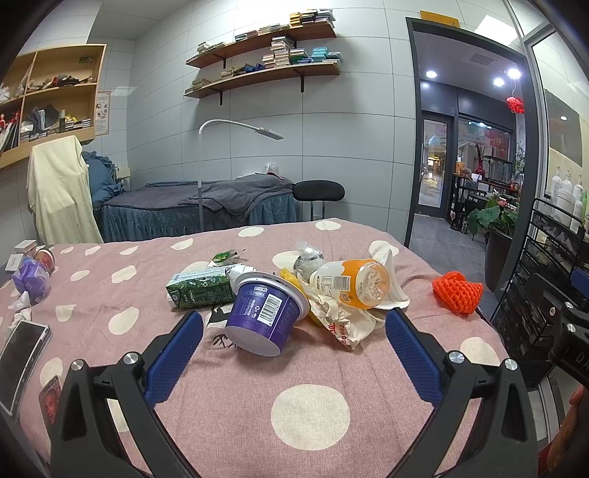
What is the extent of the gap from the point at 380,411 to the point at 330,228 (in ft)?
1.508

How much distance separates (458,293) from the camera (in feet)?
0.819

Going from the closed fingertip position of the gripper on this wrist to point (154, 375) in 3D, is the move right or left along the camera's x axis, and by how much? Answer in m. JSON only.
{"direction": "left", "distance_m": 0.050}

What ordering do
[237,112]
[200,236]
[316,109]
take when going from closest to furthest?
[200,236] → [316,109] → [237,112]

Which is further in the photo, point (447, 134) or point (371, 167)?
point (447, 134)

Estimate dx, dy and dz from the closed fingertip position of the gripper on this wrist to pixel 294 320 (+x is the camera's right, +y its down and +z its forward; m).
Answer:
(-0.001, 0.045, 0.106)

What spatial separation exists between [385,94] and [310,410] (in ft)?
4.997

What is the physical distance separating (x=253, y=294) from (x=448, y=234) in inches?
151.16

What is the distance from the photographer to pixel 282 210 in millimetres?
1223

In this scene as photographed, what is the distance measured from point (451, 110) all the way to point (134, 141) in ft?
17.131

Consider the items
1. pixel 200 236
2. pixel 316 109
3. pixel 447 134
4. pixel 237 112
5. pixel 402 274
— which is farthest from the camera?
pixel 447 134

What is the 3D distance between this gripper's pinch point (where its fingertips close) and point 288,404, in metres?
0.115

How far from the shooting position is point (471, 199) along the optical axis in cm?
317.0

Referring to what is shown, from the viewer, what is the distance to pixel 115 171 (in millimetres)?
1891

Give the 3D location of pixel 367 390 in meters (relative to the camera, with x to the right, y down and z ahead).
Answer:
(0.068, 0.134, 0.174)

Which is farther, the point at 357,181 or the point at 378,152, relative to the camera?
the point at 357,181

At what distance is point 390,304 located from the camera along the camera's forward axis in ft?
1.022

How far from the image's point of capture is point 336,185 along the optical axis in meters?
1.367

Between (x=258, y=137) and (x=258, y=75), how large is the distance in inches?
18.84

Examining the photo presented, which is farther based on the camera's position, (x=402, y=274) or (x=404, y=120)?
(x=404, y=120)

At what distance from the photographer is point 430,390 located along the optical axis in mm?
60

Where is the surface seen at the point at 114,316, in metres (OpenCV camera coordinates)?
(-0.324, 0.124, 0.294)

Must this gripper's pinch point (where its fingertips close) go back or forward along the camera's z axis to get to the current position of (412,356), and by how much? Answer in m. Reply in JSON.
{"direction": "back", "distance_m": 0.052}

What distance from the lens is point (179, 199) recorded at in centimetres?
108.3

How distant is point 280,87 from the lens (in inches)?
50.80

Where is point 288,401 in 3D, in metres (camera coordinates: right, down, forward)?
(-0.007, 0.141, 0.172)

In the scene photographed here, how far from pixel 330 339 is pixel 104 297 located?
1.483 feet
